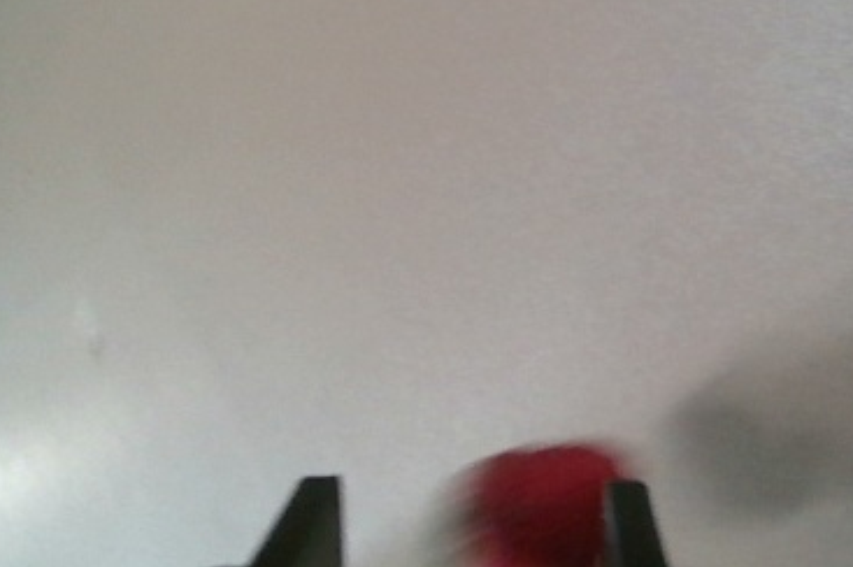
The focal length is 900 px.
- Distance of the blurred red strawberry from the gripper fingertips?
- 13 millimetres
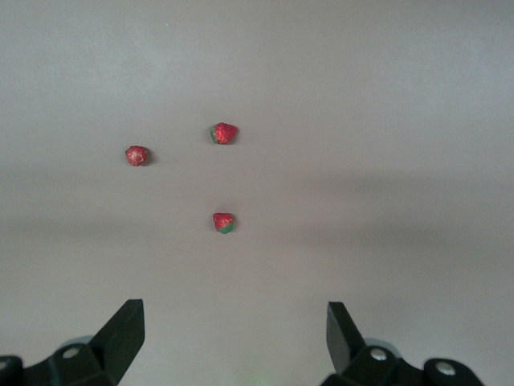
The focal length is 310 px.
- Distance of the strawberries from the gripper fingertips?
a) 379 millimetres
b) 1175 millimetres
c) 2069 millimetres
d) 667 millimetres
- a
